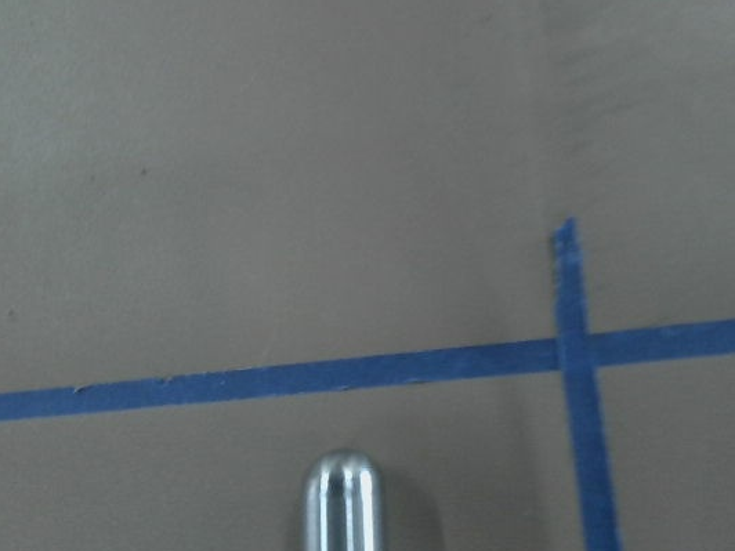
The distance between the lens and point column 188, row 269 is 22.6 centimetres.
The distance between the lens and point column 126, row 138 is 24.4 centimetres.
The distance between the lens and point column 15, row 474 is 22.1 centimetres.
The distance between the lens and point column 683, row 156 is 19.9 centimetres.
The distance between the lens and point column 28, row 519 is 21.7 centimetres.
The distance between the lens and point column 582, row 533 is 18.1 centimetres.
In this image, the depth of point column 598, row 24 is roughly 21.4 centimetres.
